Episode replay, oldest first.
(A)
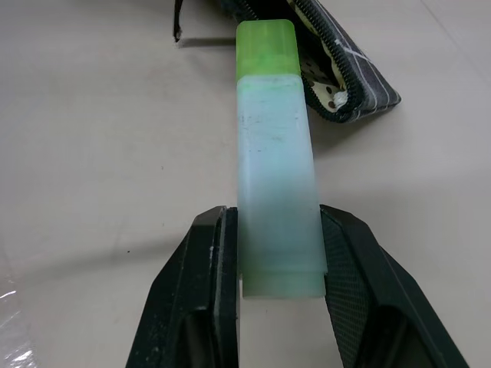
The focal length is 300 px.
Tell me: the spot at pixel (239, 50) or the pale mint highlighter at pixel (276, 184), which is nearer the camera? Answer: the pale mint highlighter at pixel (276, 184)
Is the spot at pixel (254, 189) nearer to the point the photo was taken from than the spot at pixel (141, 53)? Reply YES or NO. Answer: YES
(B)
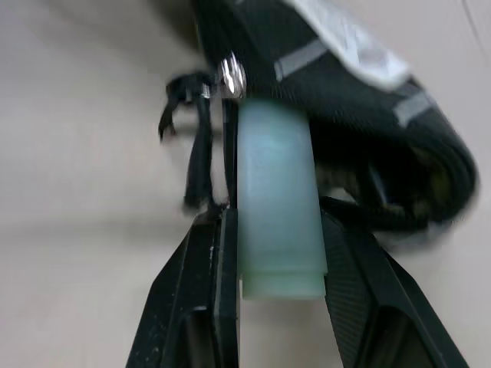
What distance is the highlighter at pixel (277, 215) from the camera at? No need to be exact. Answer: about 8 cm
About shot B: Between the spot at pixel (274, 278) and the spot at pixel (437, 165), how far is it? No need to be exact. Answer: about 5 cm
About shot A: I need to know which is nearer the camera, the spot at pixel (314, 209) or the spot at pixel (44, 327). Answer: the spot at pixel (314, 209)
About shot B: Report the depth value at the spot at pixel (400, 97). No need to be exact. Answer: about 8 cm
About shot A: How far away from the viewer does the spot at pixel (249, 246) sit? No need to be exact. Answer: about 8 cm
